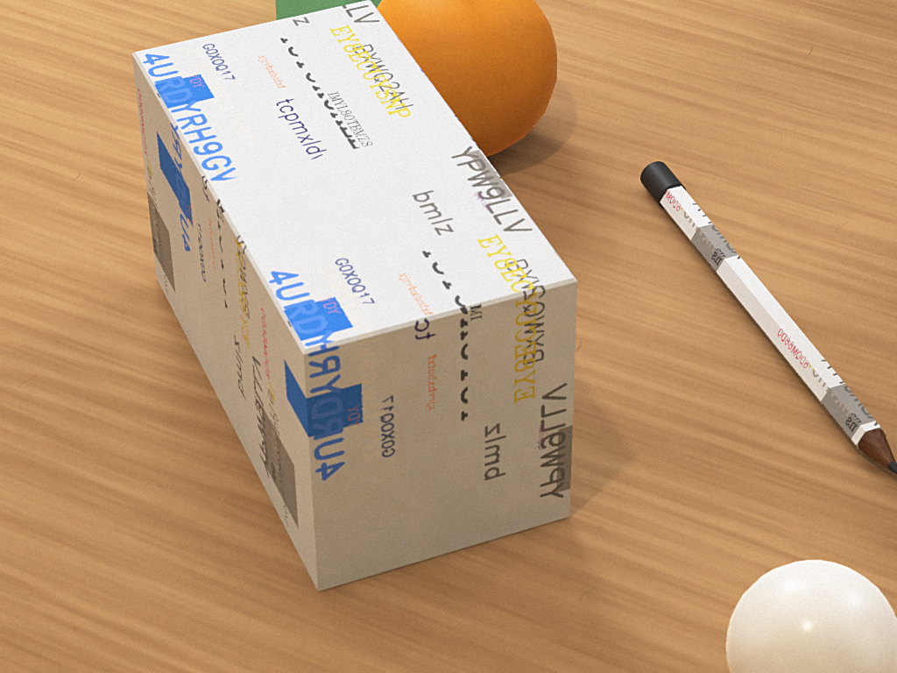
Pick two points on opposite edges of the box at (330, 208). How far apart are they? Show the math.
True span ≈ 15.6 cm
Edges: (237, 28), (499, 536)
Apparent span = √((499 − 237)² + (536 − 28)²) = 572 px
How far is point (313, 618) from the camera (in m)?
0.579
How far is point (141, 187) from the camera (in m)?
0.717
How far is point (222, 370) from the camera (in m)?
0.627
